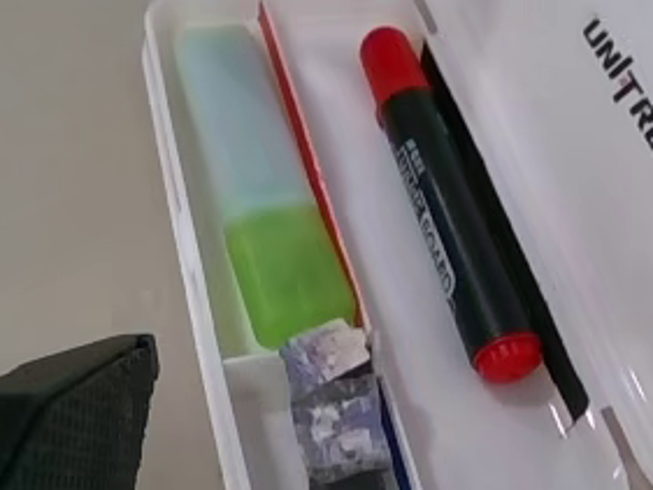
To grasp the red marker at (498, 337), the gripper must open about 0.6in.
